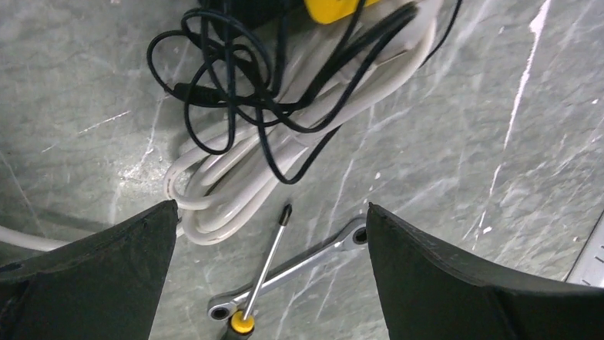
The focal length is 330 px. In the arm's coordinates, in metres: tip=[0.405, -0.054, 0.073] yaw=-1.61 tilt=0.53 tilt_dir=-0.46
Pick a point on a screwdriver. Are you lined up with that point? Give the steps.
Screwdriver: at (239, 330)
Spot straight below the gripper: (262, 186)
Gap right in the picture ≈ -0.015 m
Gap up in the picture ≈ -0.129 m
Picture right, in the arm's axes = (cos(yaw), sin(yaw)) = (cos(-1.61), sin(-1.61)) = (-0.039, -0.999)
Picture up, in the arm's axes = (-sin(yaw), cos(yaw)) = (0.999, -0.039)
Move = gap right × picture right + gap up × picture up = -0.015 × (-0.039, -0.999) + (-0.129) × (0.999, -0.039) = (-0.128, 0.020) m
Target = tip + move = (0.405, -0.054) + (-0.128, 0.020) = (0.277, -0.034) m
Distance to move = √((-0.128)² + 0.020²) = 0.130 m
Lined up (within 0.02 m)? 0.130 ≥ 0.02, so no
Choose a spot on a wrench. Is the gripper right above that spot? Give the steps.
Wrench: at (350, 240)
Spot straight below the gripper: (262, 186)
Gap right in the picture ≈ 0.070 m
Gap up in the picture ≈ -0.067 m
Picture right, in the arm's axes = (cos(yaw), sin(yaw)) = (cos(-1.61), sin(-1.61)) = (-0.039, -0.999)
Picture up, in the arm's axes = (-sin(yaw), cos(yaw)) = (0.999, -0.039)
Move = gap right × picture right + gap up × picture up = 0.070 × (-0.039, -0.999) + (-0.067) × (0.999, -0.039) = (-0.070, -0.067) m
Target = tip + move = (0.405, -0.054) + (-0.070, -0.067) = (0.335, -0.121) m
Distance to move = √((-0.070)² + (-0.067)²) = 0.097 m
Lined up (within 0.02 m)? 0.097 ≥ 0.02, so no
